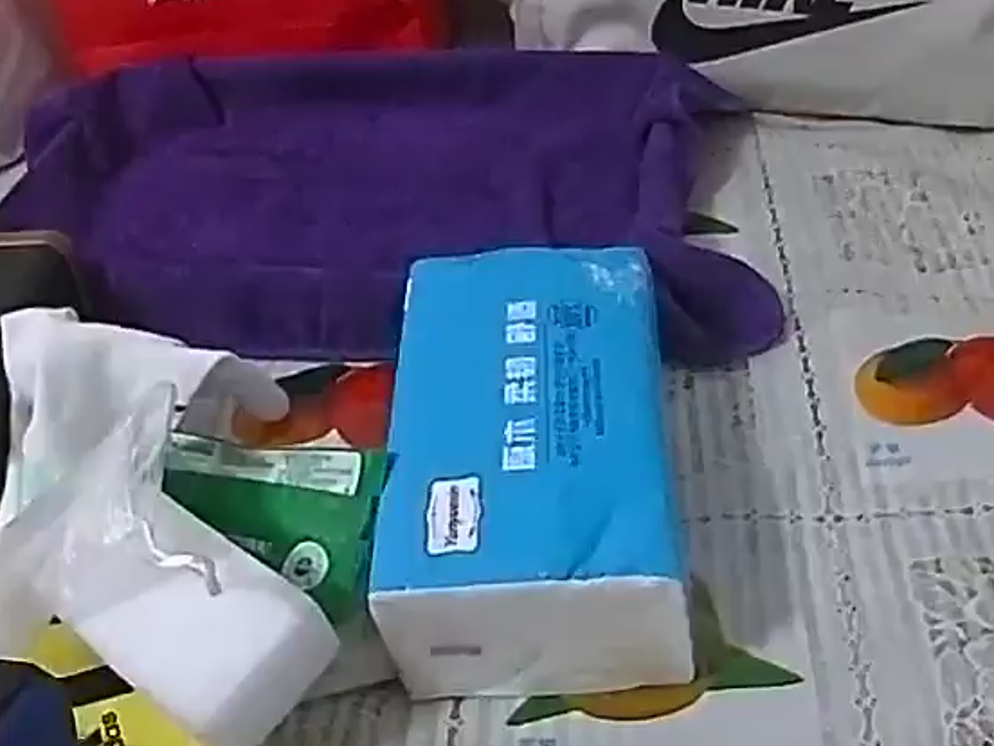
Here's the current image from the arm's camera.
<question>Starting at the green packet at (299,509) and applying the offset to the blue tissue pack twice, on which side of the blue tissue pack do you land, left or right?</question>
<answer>Right.</answer>
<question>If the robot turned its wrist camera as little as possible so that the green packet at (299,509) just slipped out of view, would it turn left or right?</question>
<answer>Right.</answer>
